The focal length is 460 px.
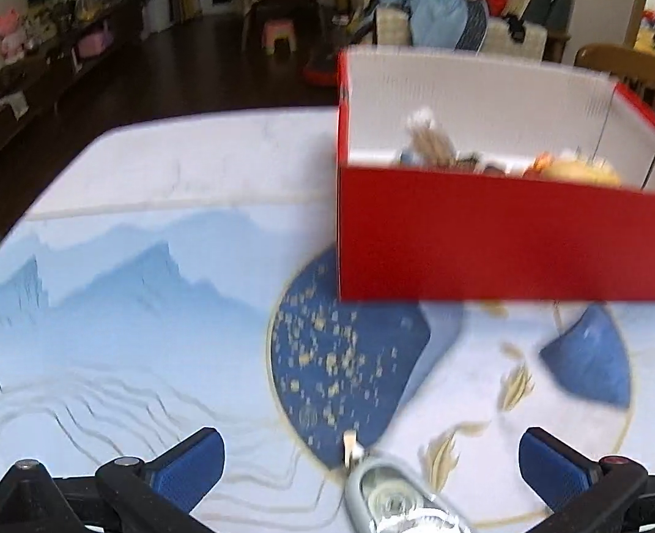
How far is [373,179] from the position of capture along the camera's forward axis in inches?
9.23

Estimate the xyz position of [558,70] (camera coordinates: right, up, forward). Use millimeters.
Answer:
(215, 197, 375)

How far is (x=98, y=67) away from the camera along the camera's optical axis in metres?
3.24

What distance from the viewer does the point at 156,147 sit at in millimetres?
490

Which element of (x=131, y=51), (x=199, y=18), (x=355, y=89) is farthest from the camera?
(x=199, y=18)

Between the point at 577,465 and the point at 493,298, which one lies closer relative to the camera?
the point at 577,465

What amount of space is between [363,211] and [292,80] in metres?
2.53

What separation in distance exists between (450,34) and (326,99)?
893 mm

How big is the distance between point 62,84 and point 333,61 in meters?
1.82

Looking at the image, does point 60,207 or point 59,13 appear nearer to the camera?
point 60,207

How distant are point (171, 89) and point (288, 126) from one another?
2.50 meters

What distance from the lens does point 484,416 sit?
24.1 centimetres

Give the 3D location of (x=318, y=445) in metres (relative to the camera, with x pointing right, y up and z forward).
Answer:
(-0.006, -0.096, 0.234)

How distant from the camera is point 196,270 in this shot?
0.34 meters

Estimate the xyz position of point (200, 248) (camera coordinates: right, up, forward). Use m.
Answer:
(-0.102, 0.016, 0.358)

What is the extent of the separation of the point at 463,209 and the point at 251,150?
0.936ft

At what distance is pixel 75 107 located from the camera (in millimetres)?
2588

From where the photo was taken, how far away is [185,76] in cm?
275.8

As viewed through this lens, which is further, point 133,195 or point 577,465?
point 133,195

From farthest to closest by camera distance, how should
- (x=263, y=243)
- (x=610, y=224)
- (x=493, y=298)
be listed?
(x=263, y=243)
(x=493, y=298)
(x=610, y=224)

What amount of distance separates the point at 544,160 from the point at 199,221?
290 mm

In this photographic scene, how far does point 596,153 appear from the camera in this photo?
0.43 meters

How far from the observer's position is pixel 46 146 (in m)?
2.21
